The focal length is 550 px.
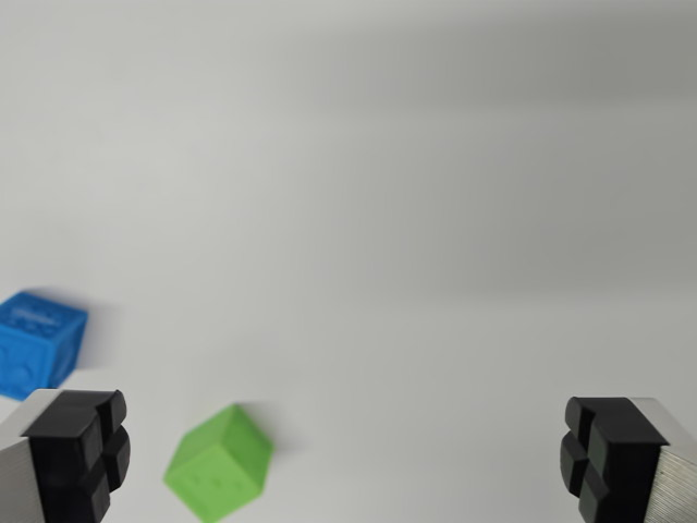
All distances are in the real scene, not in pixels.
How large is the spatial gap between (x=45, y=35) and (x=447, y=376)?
37.5 centimetres

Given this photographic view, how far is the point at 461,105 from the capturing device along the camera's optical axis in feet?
1.243

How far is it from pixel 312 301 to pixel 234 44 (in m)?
0.189

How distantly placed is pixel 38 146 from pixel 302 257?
0.198m

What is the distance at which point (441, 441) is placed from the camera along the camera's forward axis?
1.514 ft

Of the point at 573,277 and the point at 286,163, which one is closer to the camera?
the point at 286,163

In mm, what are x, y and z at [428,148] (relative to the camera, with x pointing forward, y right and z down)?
(388, 50, -81)

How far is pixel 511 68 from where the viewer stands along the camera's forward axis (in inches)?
14.64

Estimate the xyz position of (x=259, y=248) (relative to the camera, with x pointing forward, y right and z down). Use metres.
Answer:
(0.410, -0.073, -0.011)

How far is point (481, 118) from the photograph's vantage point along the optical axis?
0.382m

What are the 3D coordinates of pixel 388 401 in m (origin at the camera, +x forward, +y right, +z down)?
(0.450, 0.025, 0.113)

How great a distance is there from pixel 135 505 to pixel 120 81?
1.148ft

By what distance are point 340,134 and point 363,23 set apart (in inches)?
2.85

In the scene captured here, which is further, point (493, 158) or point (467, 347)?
point (467, 347)

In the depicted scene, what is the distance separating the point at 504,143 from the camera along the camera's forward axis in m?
0.387

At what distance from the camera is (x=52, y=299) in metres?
0.422

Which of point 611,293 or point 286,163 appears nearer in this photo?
point 286,163

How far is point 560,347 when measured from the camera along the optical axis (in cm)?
43.5

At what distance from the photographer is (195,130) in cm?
38.4

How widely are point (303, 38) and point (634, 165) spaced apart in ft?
0.805

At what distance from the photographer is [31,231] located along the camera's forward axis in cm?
40.6
